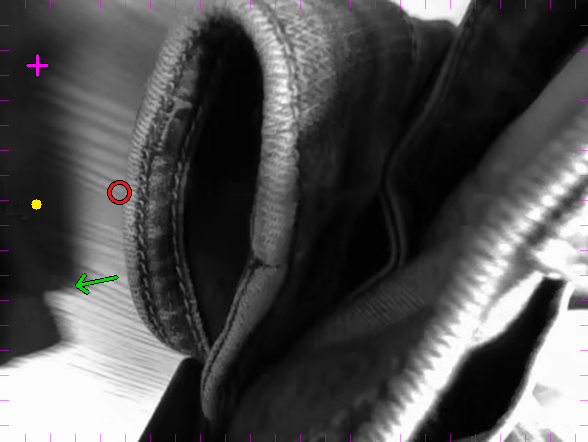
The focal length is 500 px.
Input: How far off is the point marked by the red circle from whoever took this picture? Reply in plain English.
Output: Approximately 23.0 centimeters.
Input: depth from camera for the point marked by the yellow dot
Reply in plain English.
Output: About 22.1 centimeters from the camera.
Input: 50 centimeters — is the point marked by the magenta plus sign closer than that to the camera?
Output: yes
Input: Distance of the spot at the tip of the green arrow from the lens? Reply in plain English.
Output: Roughly 23.5 centimeters.
